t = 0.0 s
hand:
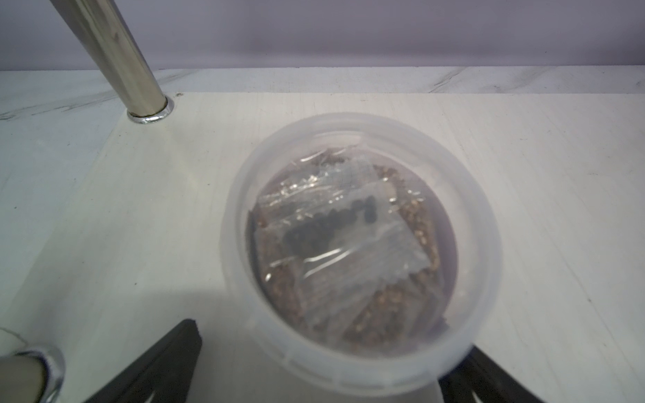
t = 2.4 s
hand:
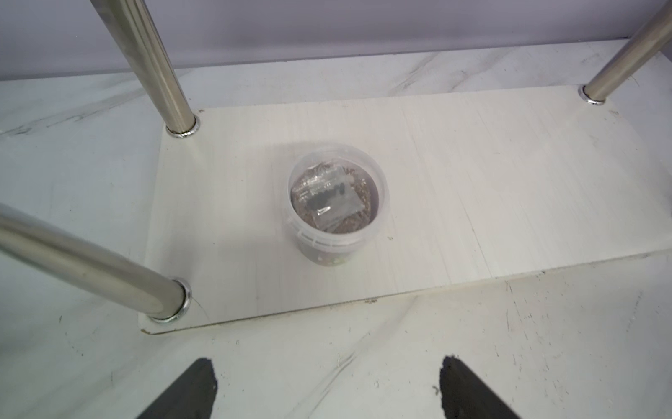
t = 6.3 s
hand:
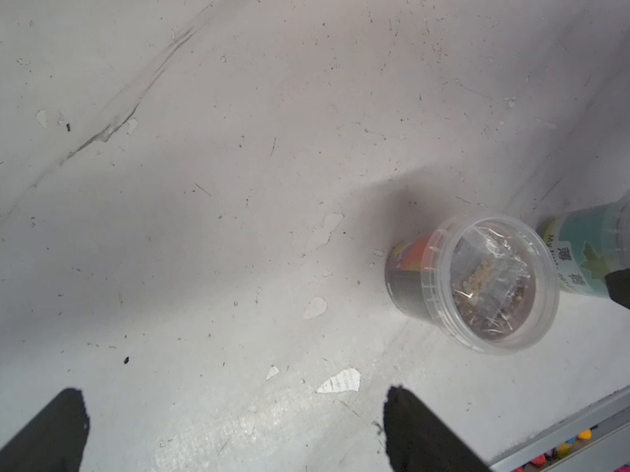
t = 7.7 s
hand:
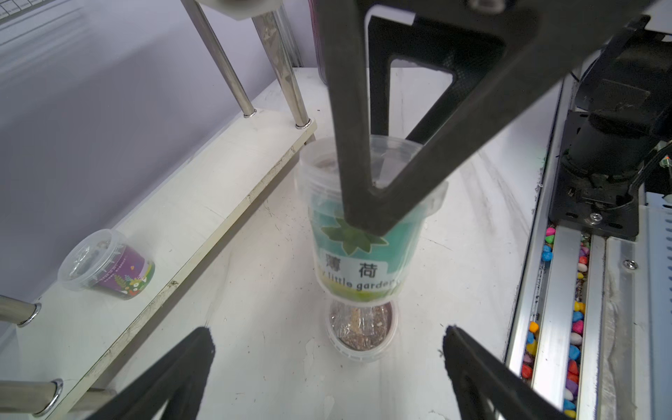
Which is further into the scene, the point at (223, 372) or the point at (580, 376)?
the point at (223, 372)
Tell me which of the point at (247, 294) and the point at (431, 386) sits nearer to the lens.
the point at (431, 386)
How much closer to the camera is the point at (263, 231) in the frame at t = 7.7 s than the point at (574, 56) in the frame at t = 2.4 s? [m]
0.097 meters
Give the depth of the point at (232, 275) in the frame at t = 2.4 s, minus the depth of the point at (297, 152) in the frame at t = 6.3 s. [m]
-0.043 meters
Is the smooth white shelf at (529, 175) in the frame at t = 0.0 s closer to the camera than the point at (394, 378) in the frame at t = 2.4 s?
yes
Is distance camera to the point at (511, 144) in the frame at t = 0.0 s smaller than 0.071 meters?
no
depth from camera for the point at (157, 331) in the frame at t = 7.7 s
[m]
0.337 meters
